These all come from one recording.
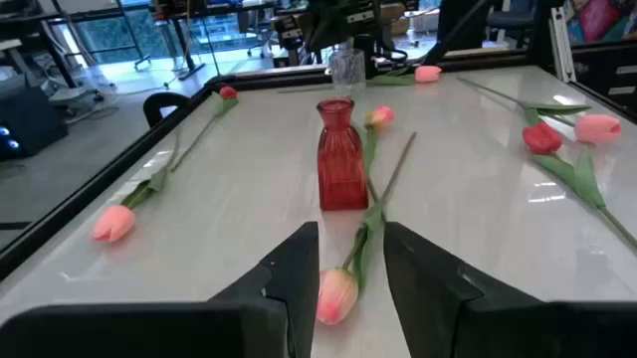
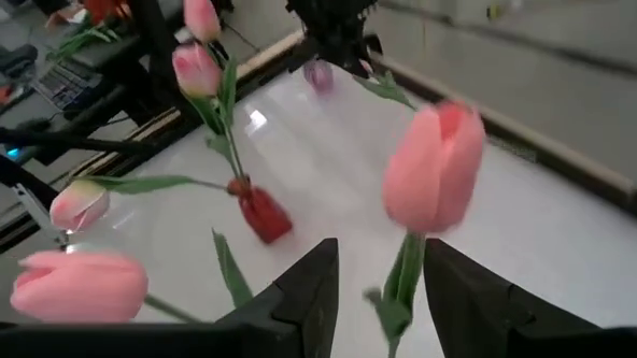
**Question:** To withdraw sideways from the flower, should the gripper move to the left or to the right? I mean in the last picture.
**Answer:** right

